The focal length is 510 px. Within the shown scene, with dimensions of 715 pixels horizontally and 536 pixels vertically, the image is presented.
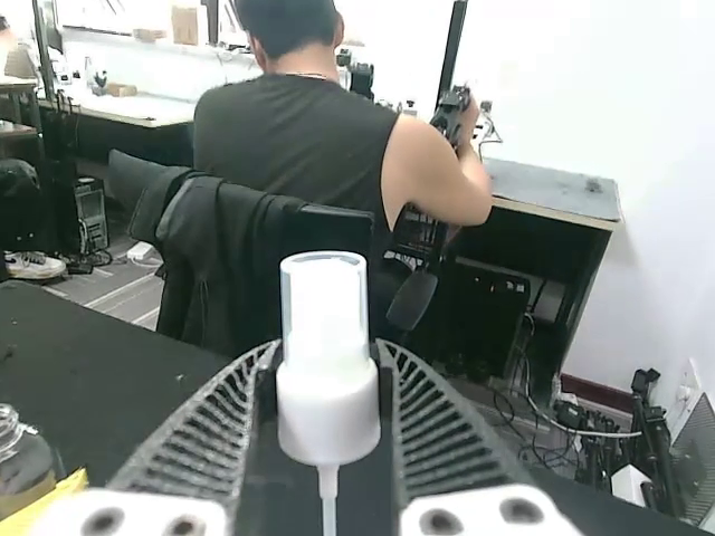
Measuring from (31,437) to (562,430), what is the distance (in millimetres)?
1581

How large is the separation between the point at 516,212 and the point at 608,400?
0.758 m

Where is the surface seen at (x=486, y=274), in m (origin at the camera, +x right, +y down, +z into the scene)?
(0.442, 0.039, 1.641)

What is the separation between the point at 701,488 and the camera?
3.635ft

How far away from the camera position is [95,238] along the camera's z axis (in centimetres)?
223.1

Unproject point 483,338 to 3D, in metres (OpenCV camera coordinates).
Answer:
(0.454, 0.263, 1.732)

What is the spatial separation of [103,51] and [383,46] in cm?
137.7

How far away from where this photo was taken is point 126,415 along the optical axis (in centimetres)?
51.2

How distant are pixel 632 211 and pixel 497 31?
71.1cm

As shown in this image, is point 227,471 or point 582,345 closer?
point 227,471

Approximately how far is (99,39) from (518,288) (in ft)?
6.940

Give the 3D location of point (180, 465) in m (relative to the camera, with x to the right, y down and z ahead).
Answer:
(-0.029, 0.035, 0.088)

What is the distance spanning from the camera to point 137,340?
0.618 m

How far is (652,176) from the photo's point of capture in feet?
5.124

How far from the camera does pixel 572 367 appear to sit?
1815mm

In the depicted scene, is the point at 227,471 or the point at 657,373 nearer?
the point at 227,471

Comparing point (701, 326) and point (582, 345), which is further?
point (582, 345)

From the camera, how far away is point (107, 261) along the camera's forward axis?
2.228m

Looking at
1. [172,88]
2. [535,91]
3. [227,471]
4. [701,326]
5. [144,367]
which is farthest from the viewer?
[172,88]

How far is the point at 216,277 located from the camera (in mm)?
766

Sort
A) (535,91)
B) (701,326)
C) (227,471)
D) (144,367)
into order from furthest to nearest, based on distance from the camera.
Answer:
1. (535,91)
2. (701,326)
3. (144,367)
4. (227,471)

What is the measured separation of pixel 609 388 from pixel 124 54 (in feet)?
8.030

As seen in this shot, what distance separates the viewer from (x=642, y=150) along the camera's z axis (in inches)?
61.19
